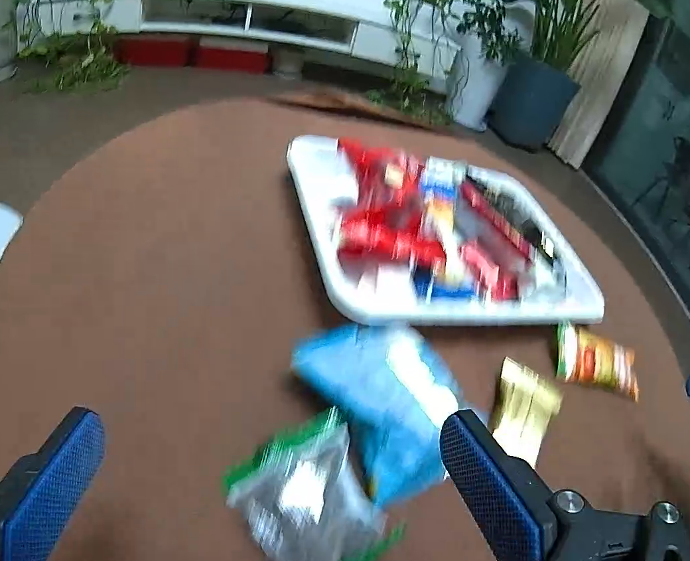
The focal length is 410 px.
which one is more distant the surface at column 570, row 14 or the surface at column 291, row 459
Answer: The farther one is the surface at column 570, row 14.
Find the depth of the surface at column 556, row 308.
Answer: 13.3 inches or so.
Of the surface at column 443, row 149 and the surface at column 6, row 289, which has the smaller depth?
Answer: The surface at column 6, row 289 is closer.
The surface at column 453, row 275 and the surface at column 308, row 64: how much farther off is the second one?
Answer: Roughly 71.7 inches farther from the camera.
